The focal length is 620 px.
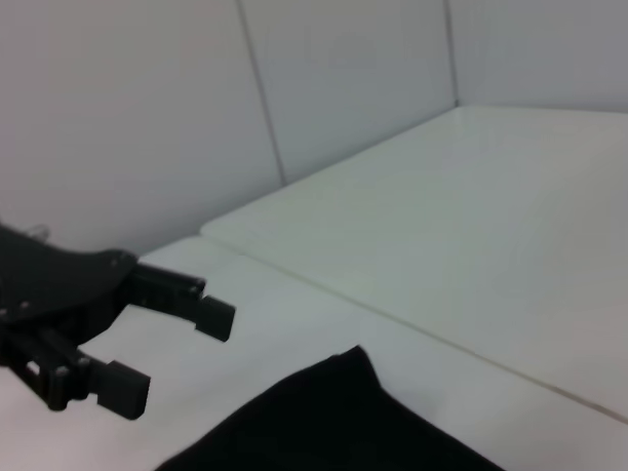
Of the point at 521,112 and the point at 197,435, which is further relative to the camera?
the point at 521,112

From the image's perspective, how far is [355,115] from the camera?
1049 millimetres

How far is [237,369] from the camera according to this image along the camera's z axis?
1.786ft

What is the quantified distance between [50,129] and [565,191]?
64.0 centimetres

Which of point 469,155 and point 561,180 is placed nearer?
point 561,180

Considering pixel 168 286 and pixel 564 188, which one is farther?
pixel 564 188

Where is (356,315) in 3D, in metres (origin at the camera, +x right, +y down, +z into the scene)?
(0.040, 0.075, 0.584)

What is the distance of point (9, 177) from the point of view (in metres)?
0.792

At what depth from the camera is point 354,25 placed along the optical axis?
3.267 feet

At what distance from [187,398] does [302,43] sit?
0.616m

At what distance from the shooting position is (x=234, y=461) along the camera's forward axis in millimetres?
425

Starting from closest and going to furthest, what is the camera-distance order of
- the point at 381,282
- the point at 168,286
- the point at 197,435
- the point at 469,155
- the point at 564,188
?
the point at 168,286 < the point at 197,435 < the point at 381,282 < the point at 564,188 < the point at 469,155

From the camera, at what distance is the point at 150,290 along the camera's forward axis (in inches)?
15.00

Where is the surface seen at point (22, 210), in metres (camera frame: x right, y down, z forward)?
(-0.376, -0.032, 0.811)

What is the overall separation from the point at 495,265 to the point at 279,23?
1.690ft

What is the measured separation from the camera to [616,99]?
0.942 m

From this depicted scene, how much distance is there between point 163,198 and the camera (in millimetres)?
907

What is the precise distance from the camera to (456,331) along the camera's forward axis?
0.528 metres

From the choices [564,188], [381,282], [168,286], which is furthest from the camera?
[564,188]

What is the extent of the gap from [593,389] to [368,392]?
0.519 ft

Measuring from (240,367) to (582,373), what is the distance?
275 mm

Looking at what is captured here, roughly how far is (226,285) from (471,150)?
1.485 ft

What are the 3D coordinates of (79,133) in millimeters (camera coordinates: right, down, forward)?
(-305, -132, 819)
